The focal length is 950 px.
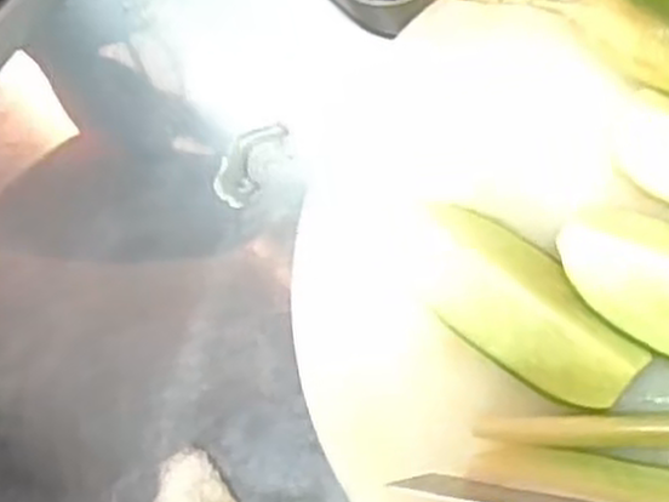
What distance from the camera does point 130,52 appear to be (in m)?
0.68

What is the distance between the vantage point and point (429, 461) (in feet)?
1.74

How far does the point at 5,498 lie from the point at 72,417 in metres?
0.07

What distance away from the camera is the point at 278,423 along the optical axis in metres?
0.61

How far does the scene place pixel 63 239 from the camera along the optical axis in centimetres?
66.8

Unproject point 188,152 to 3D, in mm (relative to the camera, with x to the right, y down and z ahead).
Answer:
(-93, -64, 654)

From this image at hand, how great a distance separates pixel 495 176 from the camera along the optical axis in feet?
1.80

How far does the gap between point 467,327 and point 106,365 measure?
0.25 m

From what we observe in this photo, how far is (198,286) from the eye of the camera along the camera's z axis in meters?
0.63

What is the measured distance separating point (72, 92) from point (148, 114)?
59mm

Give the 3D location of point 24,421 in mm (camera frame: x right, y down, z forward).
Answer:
(-198, 112, 656)

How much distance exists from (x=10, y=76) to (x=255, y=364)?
0.28 m

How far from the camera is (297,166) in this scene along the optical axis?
2.095 feet

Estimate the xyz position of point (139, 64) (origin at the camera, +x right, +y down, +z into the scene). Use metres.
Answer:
(-0.126, -0.123, 0.676)

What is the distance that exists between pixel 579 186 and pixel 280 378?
22.6cm

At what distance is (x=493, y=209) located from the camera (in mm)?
536

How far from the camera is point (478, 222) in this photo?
0.52m

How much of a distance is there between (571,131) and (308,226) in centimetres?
16.3
